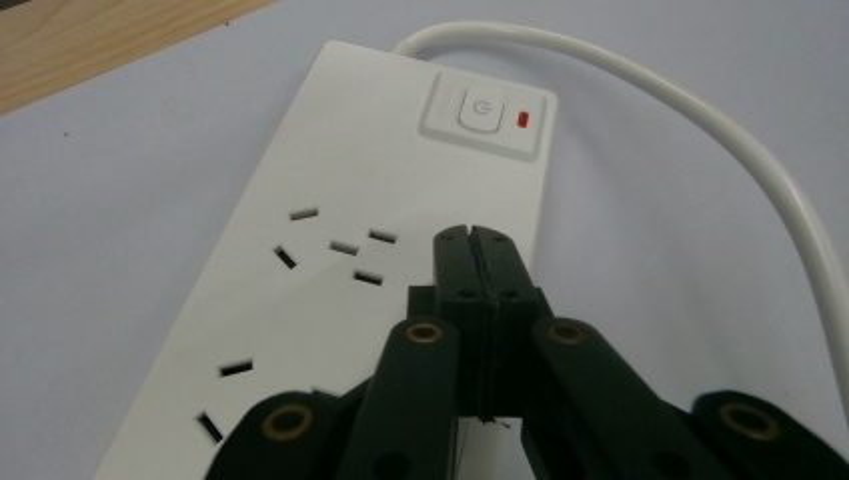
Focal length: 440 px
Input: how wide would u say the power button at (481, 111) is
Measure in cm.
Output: 1.2 centimeters
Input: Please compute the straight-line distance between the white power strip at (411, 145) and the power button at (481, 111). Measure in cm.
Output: 2.6 centimeters
